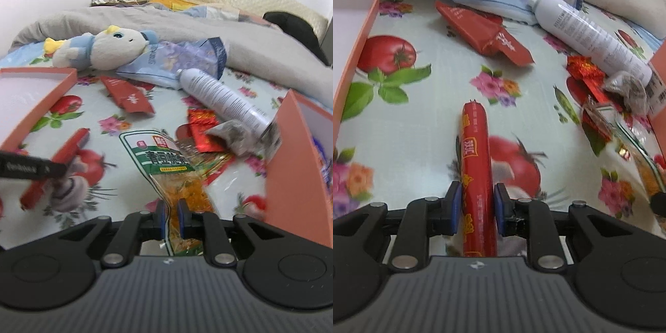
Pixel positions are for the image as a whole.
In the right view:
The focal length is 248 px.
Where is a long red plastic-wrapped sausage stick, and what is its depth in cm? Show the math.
Position in the image: (476, 161)
Opposite edges: (461, 179), (491, 178)
Span in the image = sqrt((491 - 461)^2 + (179 - 178)^2) = 30 px
True span ≈ 1.9 cm
Depth = focal length * true span / span in the image = 248 * 1.9 / 30 = 15.7 cm
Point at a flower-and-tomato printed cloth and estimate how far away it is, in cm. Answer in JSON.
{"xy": [426, 128], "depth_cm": 19.9}
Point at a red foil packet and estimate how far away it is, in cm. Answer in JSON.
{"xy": [482, 32], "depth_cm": 28.0}
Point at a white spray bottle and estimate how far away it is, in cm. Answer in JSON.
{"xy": [588, 36], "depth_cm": 32.7}
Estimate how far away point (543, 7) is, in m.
0.341
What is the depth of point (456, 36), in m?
0.292
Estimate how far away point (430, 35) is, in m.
0.279
